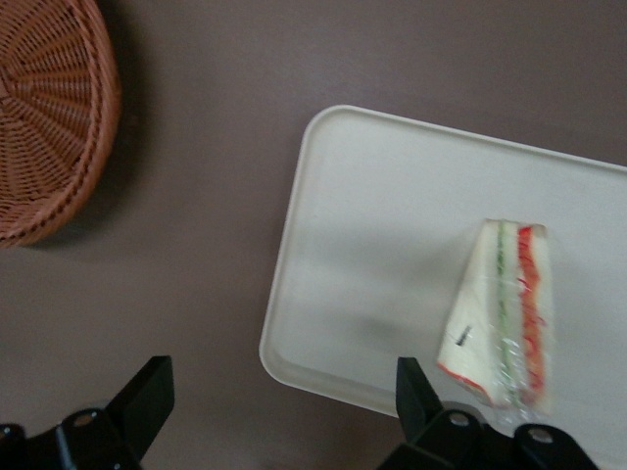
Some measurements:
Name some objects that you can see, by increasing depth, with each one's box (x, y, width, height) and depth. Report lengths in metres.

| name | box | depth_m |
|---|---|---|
| wrapped sandwich | [438, 220, 116, 194] | 0.260 |
| white tray | [260, 106, 367, 362] | 0.331 |
| brown wicker basket | [0, 0, 121, 247] | 0.344 |

